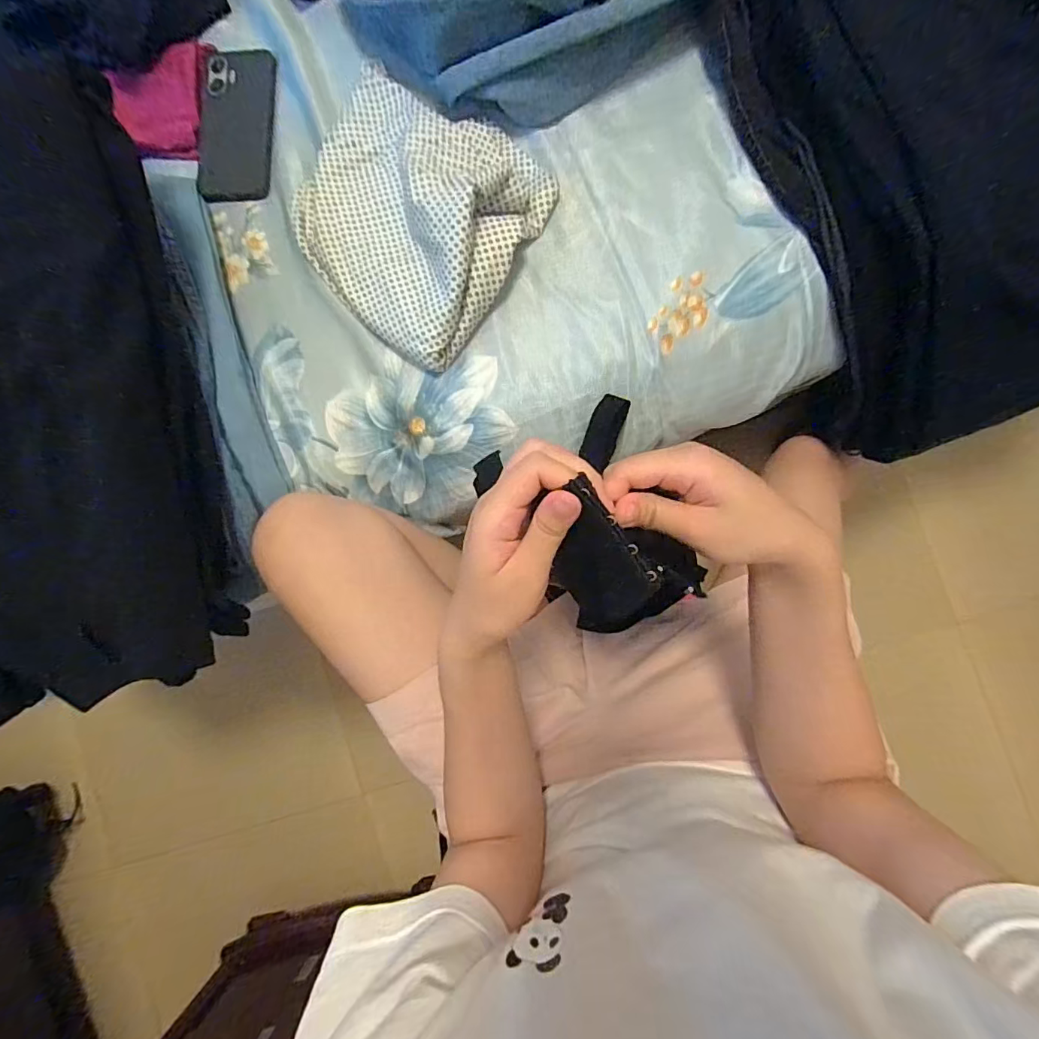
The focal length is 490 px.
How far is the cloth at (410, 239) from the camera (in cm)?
48.1
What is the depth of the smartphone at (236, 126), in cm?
54.3
